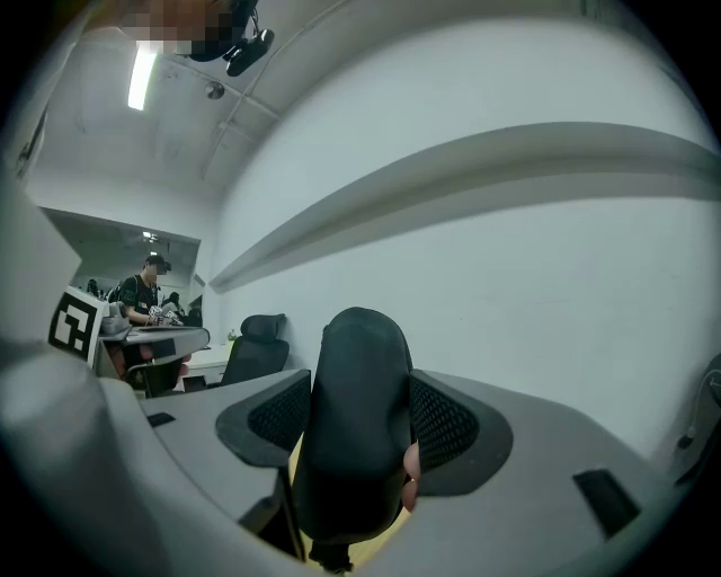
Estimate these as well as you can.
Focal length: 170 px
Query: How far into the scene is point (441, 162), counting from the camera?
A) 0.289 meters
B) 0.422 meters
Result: B
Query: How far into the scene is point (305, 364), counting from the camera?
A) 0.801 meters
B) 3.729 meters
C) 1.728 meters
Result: A
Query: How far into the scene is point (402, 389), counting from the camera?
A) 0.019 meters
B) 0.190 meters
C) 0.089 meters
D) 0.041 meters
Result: C
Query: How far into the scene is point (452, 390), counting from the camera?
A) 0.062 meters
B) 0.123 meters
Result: A
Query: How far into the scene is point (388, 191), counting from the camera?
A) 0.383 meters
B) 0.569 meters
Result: B
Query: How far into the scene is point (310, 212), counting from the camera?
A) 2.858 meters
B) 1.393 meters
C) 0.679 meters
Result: C
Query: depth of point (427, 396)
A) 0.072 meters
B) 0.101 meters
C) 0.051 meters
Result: A
